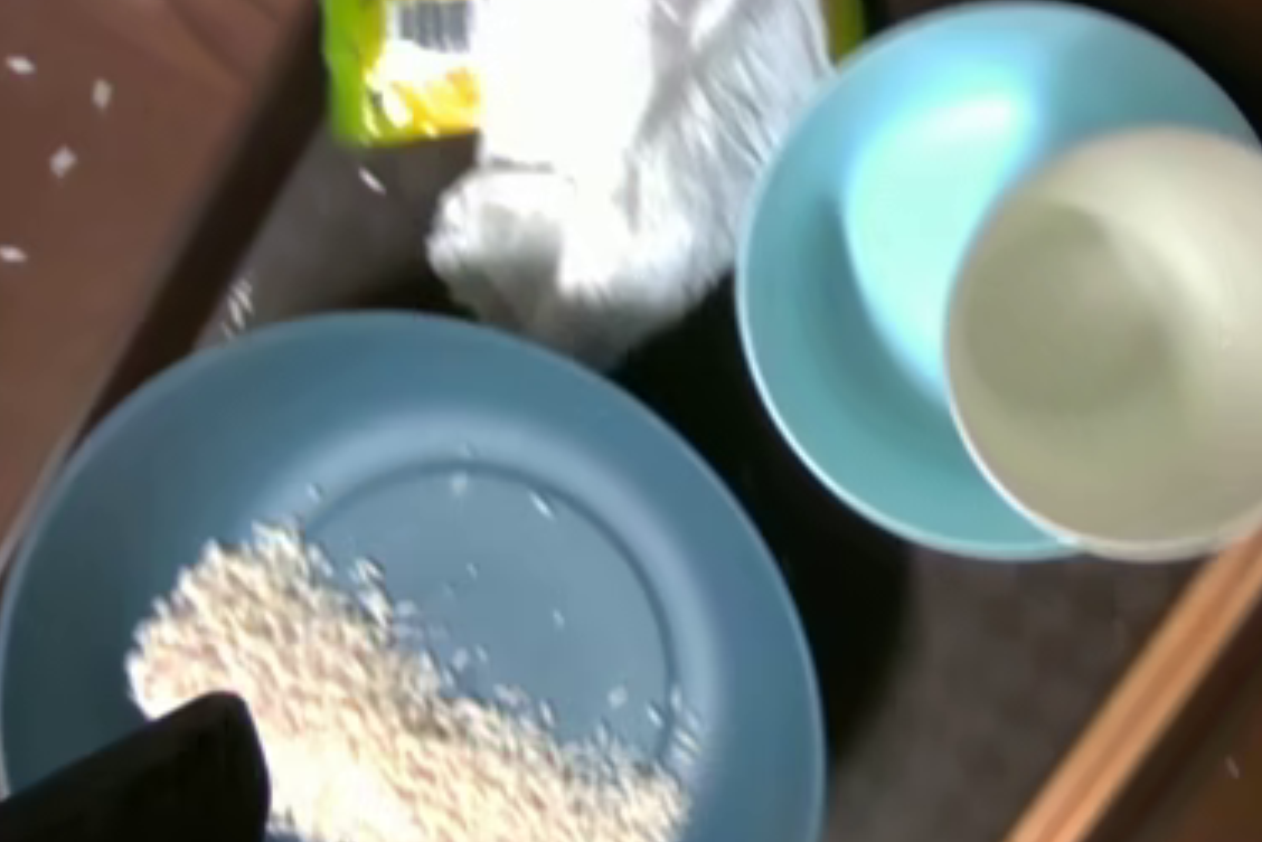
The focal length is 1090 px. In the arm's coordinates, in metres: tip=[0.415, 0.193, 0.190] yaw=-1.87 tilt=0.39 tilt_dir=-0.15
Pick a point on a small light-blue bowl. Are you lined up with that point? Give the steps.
Small light-blue bowl: at (1008, 75)
Spot straight below the gripper: (827, 485)
Gap right in the picture ≈ 0.040 m
Gap up in the picture ≈ 0.097 m
Picture right, in the arm's axes = (cos(yaw), sin(yaw)) = (cos(-1.87), sin(-1.87)) = (-0.295, -0.956)
Picture up, in the arm's axes = (-sin(yaw), cos(yaw)) = (0.956, -0.295)
Move = gap right × picture right + gap up × picture up = 0.040 × (-0.295, -0.956) + 0.097 × (0.956, -0.295) = (0.081, -0.067) m
Target = tip + move = (0.415, 0.193) + (0.081, -0.067) = (0.496, 0.126) m
Distance to move = √(0.081² + (-0.067)²) = 0.105 m
Lined up (within 0.02 m)? 0.105 ≥ 0.02, so no
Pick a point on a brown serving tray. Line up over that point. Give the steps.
Brown serving tray: at (1032, 686)
Spot straight below the gripper: (827, 485)
Gap right in the picture ≈ 0.055 m
Gap up in the picture ≈ -0.054 m
Picture right, in the arm's axes = (cos(yaw), sin(yaw)) = (cos(-1.87), sin(-1.87)) = (-0.295, -0.956)
Picture up, in the arm's axes = (-sin(yaw), cos(yaw)) = (0.956, -0.295)
Move = gap right × picture right + gap up × picture up = 0.055 × (-0.295, -0.956) + (-0.054) × (0.956, -0.295) = (-0.068, -0.037) m
Target = tip + move = (0.415, 0.193) + (-0.068, -0.037) = (0.347, 0.156) m
Distance to move = √((-0.068)² + (-0.037)²) = 0.077 m
Lined up before the move (within 0.02 m)? 0.077 ≥ 0.02, so no
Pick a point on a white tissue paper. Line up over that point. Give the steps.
White tissue paper: at (649, 21)
Spot straight below the gripper: (827, 485)
Gap right in the picture ≈ -0.038 m
Gap up in the picture ≈ 0.107 m
Picture right, in the arm's axes = (cos(yaw), sin(yaw)) = (cos(-1.87), sin(-1.87)) = (-0.295, -0.956)
Picture up, in the arm's axes = (-sin(yaw), cos(yaw)) = (0.956, -0.295)
Move = gap right × picture right + gap up × picture up = -0.038 × (-0.295, -0.956) + 0.107 × (0.956, -0.295) = (0.114, 0.005) m
Target = tip + move = (0.415, 0.193) + (0.114, 0.005) = (0.529, 0.198) m
Distance to move = √(0.114² + 0.005²) = 0.114 m
Lined up before the move (within 0.02 m)? 0.114 ≥ 0.02, so no
